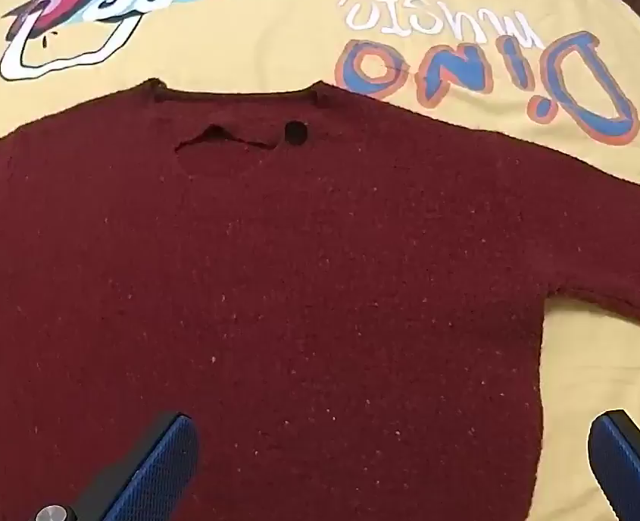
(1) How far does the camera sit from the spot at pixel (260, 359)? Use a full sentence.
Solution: The camera depth at the spot at pixel (260, 359) is 0.307 meters.
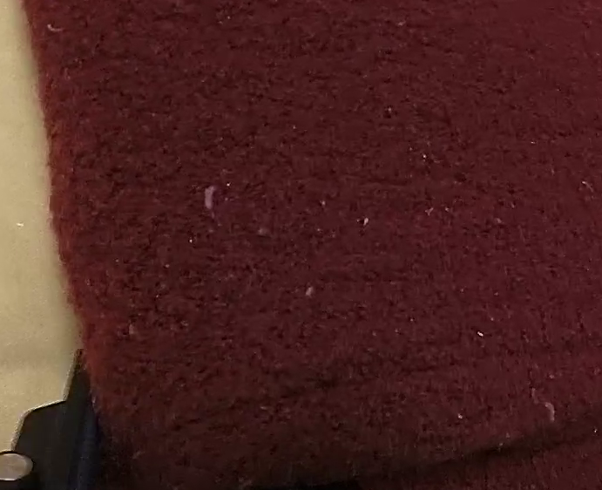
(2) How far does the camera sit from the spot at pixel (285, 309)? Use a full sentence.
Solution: The camera depth at the spot at pixel (285, 309) is 0.094 meters.
